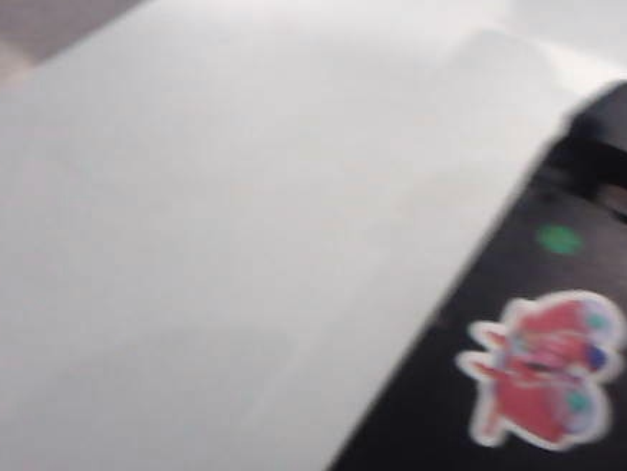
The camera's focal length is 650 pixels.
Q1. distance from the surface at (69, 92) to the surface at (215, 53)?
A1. Between the surface at (69, 92) and the surface at (215, 53), the distance is 5.0 centimetres.

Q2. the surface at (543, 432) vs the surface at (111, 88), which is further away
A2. Looking at the surface at (543, 432) and the surface at (111, 88), the one further back is the surface at (111, 88).

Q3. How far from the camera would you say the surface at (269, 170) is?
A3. The surface at (269, 170) has a depth from the camera of 20.6 centimetres.

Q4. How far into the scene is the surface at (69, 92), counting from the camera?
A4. The range from the camera to the surface at (69, 92) is 21.5 centimetres.

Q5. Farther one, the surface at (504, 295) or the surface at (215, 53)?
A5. Looking at the surface at (504, 295) and the surface at (215, 53), the one further back is the surface at (215, 53).

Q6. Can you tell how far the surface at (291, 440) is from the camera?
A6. The camera sees the surface at (291, 440) at a depth of 15.5 centimetres.

